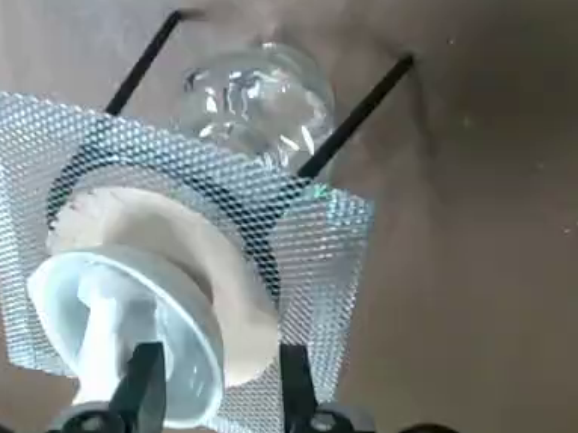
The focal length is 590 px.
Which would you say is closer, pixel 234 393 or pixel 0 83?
pixel 234 393

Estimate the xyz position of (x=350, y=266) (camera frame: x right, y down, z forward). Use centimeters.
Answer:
(1.5, 1.2, 15.0)

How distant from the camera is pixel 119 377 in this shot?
148mm

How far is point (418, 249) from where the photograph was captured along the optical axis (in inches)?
12.14

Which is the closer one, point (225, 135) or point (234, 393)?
point (234, 393)

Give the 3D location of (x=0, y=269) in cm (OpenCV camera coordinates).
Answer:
(-10.2, 1.9, 20.2)

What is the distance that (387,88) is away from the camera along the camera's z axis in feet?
0.765

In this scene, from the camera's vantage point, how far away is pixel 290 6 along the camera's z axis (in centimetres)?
25.1

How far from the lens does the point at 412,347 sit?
352 millimetres

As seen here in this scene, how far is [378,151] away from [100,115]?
0.161m

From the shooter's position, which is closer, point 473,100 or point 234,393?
point 234,393

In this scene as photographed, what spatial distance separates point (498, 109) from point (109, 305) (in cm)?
18.2

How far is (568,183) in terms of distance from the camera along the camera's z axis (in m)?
0.263

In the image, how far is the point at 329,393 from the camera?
18.7cm

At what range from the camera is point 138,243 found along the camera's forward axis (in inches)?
6.19

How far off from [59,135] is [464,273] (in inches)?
8.75

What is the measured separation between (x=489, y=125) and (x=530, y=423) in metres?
0.197

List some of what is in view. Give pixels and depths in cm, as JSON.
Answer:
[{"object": "small white round ceramic crucible", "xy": [177, 364], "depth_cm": 16.0}, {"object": "modeling clay sample", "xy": [101, 349], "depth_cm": 15.1}, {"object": "off-white round disc", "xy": [240, 310], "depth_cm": 16.4}]
